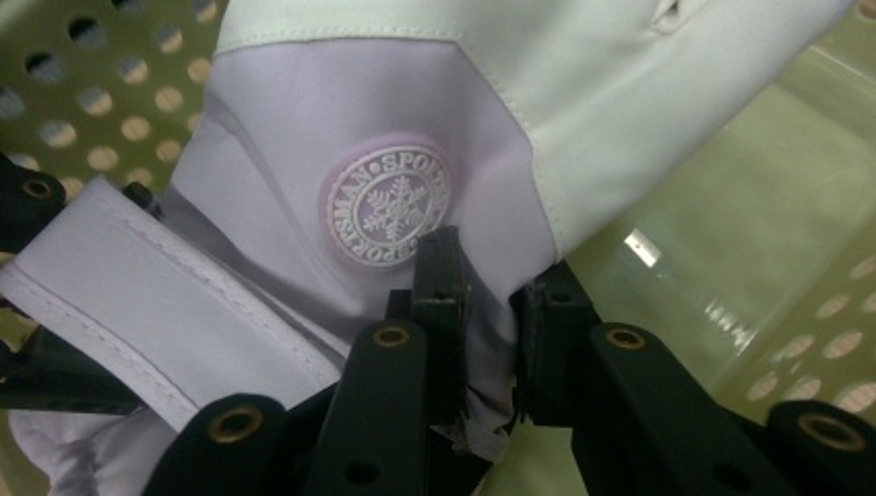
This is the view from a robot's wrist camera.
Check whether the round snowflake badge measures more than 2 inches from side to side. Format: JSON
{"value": false}
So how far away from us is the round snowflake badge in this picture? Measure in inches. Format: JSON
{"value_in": 3.4}
